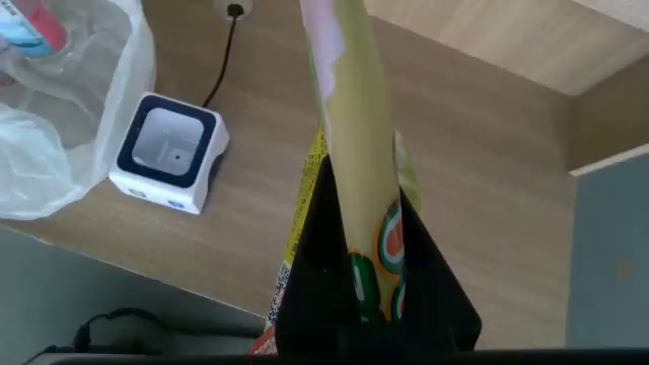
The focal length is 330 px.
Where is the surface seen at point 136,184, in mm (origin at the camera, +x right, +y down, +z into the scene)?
(-204, 4, 359)

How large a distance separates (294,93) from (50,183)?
0.30 metres

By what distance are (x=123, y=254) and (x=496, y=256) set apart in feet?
1.58

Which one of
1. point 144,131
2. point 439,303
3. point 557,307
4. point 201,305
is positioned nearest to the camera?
point 439,303

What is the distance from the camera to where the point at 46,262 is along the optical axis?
1.02m

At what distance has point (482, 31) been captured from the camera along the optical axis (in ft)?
1.60

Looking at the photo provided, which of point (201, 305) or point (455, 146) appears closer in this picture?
point (455, 146)

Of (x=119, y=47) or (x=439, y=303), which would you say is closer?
(x=439, y=303)

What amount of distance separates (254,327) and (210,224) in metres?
0.79

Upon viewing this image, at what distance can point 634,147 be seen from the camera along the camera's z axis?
1.389 ft

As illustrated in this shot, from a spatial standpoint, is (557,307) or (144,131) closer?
(144,131)

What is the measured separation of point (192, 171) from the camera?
14.27 inches

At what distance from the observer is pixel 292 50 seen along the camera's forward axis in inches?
19.37

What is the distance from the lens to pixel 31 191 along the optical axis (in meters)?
0.33

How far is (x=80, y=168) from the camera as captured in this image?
336 millimetres

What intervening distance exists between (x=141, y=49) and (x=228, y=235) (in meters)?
0.24

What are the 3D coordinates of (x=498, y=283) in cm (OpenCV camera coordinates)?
(23.9, 14.1, 44.9)

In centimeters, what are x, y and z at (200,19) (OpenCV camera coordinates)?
(-18.1, -23.6, 48.3)

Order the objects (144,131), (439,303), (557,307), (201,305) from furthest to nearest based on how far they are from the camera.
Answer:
(201,305), (557,307), (144,131), (439,303)

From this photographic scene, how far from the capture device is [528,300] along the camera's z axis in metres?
0.45

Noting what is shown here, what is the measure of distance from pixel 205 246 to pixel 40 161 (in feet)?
0.62

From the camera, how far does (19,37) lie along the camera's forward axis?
1.160 feet

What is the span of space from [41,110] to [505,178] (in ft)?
2.09
